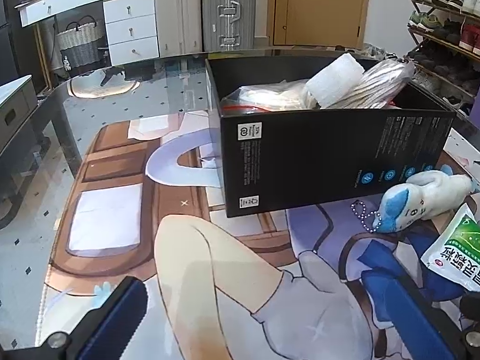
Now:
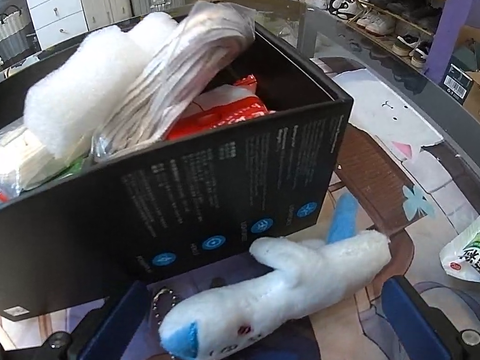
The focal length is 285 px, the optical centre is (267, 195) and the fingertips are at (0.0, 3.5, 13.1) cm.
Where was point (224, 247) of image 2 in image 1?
[392, 181]
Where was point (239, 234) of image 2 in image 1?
[400, 173]
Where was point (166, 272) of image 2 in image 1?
[361, 190]
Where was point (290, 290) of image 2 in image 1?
[436, 187]
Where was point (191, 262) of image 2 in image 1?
[375, 187]
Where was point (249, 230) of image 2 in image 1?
[405, 172]
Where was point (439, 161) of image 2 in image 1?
out of view
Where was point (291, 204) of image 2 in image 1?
[424, 162]
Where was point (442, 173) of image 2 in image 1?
out of view
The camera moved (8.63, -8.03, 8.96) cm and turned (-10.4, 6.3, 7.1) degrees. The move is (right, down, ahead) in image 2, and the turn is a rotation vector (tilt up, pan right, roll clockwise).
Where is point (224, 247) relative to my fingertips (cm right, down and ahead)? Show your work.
Match in image 1: (392, 181)
Lens distortion: small
With the camera's turn undone = (392, 181) rotated by (10.4, -6.3, -7.1) degrees = (354, 116)
Shift in y = 116 − 247 = -131 px
Pixels from centre = 116 − 195 = -79 px
Depth = (focal length × move down − pixels from centre × move ahead) ÷ shift = (285 × (-8.03) − (-79) × 8.96) ÷ (-131) = (-2288.55 − (-707.84)) ÷ (-131) = -1580.71 ÷ (-131) = 12.1 cm
Right of the camera = (x − centre x) × depth ÷ focal length = (224 − 267) × 12.1 ÷ 285 = -1.8 cm
Down from the camera = (y − centre y) × depth ÷ focal length = (247 − 195) × 12.1 ÷ 285 = 2.2 cm
Offset = (right, down, depth) − fingertips = (-1.8, 2.2, 12.1) − (0.0, 3.5, 13.1) = (-1.8, -1.3, -1.0) cm
Between the fingers? maybe
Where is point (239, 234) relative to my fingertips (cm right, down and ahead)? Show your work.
Match in image 1: (400, 173)
Lens distortion: noticeable, but triangulation still works here
With the camera's turn undone = (400, 173) rotated by (10.4, -6.3, -7.1) degrees = (361, 107)
Shift in y = 107 − 234 = -127 px
Pixels from centre = 107 − 195 = -88 px
Depth = (focal length × move down − pixels from centre × move ahead) ÷ shift = (285 × (-8.03) − (-88) × 8.96) ÷ (-127) = (-2288.55 − (-788.48)) ÷ (-127) = -1500.07 ÷ (-127) = 11.8 cm
Right of the camera = (x − centre x) × depth ÷ focal length = (239 − 267) × 11.8 ÷ 285 = -1.2 cm
Down from the camera = (y − centre y) × depth ÷ focal length = (234 − 195) × 11.8 ÷ 285 = 1.6 cm
Offset = (right, down, depth) − fingertips = (-1.2, 1.6, 11.8) − (0.0, 3.5, 13.1) = (-1.2, -1.9, -1.3) cm
Between the fingers? no
